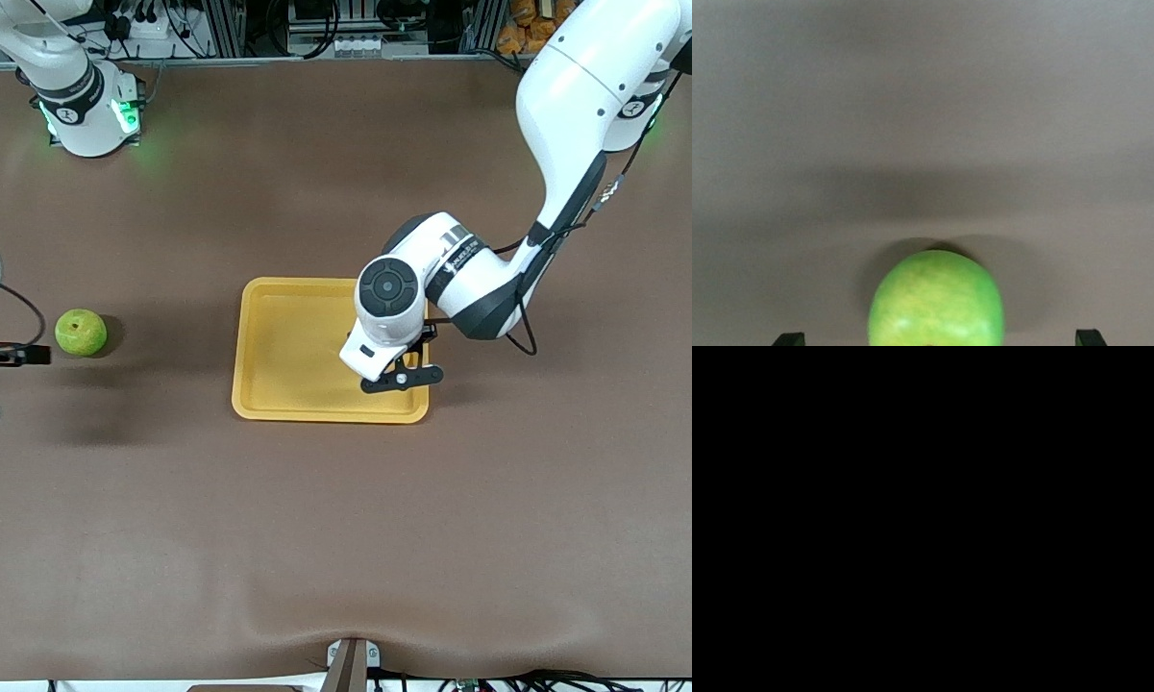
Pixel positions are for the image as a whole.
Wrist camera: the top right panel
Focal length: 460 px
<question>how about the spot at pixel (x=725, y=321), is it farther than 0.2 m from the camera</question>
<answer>Yep</answer>
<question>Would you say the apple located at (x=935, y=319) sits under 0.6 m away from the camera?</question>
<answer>Yep</answer>
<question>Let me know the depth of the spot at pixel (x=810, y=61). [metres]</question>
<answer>About 0.264 m from the camera.</answer>
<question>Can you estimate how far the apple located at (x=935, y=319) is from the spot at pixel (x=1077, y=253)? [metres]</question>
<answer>roughly 0.107 m</answer>
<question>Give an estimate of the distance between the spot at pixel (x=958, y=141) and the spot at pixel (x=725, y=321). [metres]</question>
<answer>Around 0.225 m.</answer>
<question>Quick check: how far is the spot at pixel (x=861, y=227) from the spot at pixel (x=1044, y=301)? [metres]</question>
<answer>They're about 0.135 m apart.</answer>
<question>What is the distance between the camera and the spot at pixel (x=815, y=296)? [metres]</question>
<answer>0.331 m, roughly.</answer>
